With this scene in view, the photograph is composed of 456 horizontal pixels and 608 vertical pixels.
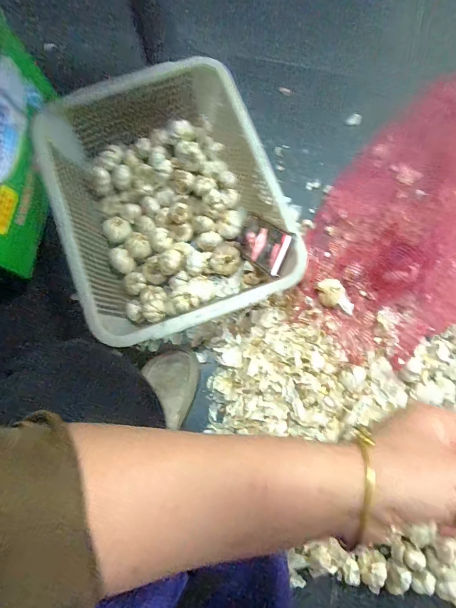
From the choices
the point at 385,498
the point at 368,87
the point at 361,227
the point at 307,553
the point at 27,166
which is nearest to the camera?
the point at 385,498

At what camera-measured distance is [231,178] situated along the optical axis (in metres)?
0.725

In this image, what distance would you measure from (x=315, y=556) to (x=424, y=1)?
1.150m

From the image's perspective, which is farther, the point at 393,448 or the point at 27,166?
the point at 27,166

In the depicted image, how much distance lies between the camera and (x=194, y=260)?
2.242 feet

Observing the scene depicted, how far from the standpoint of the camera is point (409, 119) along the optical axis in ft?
2.552

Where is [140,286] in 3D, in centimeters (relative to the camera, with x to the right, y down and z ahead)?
(-16.3, -3.2, 68.2)

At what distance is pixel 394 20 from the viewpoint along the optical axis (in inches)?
33.29

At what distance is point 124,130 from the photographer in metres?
0.748

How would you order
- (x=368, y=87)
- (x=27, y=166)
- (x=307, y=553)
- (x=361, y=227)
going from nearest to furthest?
(x=307, y=553), (x=27, y=166), (x=361, y=227), (x=368, y=87)

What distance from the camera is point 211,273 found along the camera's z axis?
73.3cm

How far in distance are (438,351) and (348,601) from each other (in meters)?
0.464

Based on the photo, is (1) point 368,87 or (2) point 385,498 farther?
(1) point 368,87

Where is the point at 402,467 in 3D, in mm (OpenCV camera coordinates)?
(95, 89, 199)

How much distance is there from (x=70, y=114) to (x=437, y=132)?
733 millimetres

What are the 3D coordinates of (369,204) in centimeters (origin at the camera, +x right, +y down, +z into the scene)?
(29.1, -20.5, 75.4)

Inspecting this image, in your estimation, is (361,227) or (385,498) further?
(361,227)

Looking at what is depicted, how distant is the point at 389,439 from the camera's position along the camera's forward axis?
0.692 ft

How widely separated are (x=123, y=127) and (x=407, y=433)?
75.6cm

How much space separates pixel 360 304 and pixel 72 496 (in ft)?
2.040

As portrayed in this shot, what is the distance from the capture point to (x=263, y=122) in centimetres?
79.3

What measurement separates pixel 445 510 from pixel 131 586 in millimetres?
169

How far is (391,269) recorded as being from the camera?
665 mm
